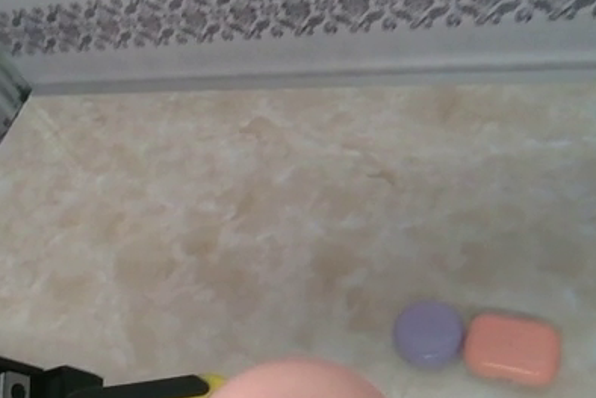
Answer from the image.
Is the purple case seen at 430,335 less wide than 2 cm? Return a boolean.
False
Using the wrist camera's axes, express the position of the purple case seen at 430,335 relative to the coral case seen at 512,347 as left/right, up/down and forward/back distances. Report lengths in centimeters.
left 4.7 / up 0.5 / forward 2.6
